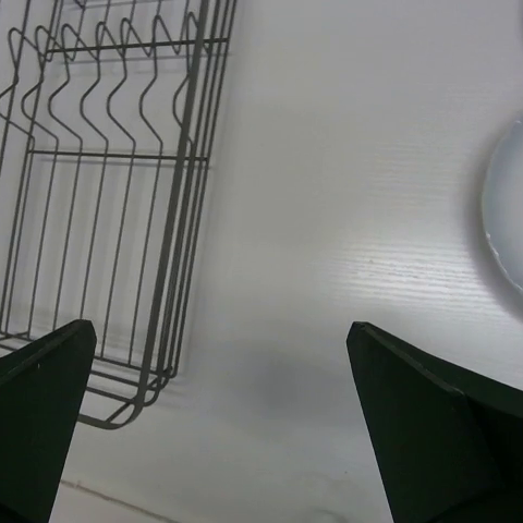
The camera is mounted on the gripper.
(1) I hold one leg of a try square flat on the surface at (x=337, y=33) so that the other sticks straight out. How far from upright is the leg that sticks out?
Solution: 0 degrees
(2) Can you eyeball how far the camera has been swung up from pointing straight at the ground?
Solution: 17 degrees
